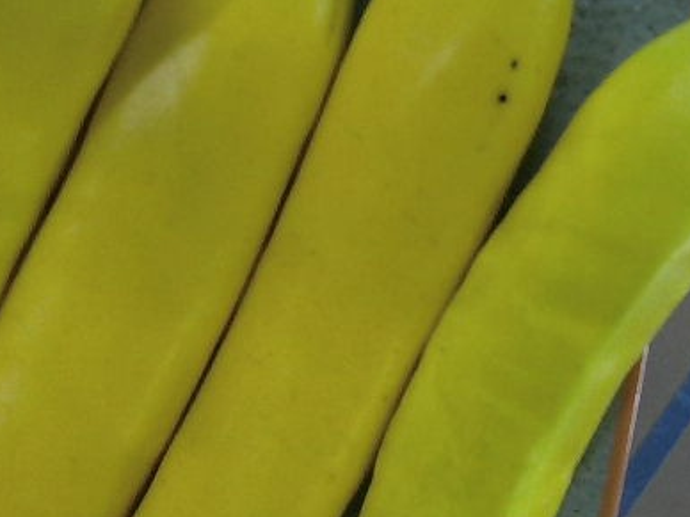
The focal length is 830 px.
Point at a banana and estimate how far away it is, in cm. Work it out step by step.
Position in the image: (84, 373)
Edges: (42, 230), (226, 319)
Span in the image = sqrt((226 - 42)**2 + (319 - 230)**2) = 204 px
Actual span ~ 3.4 cm
Distance from the camera = focal length * actual span / span in the image = 830 * 3.4 / 204 = 13.8 cm
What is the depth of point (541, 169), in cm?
14.8
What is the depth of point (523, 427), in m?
0.137
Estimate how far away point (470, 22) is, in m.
0.135
